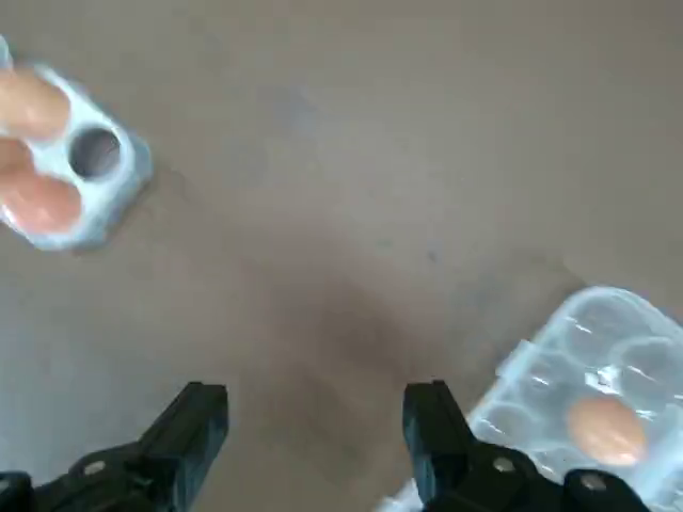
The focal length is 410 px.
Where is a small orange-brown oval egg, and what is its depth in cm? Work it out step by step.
Location: (41, 205)
Edge pixels: (41, 175), (41, 233)
Size in pixels = 233 - 175 = 58 px
Physical size ≈ 4.1 cm
Distance = focal length * physical size / size in pixels = 410 * 4.1 / 58 = 29.0 cm
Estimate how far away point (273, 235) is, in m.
0.311
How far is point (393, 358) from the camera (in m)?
0.311
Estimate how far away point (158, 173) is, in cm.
31.4
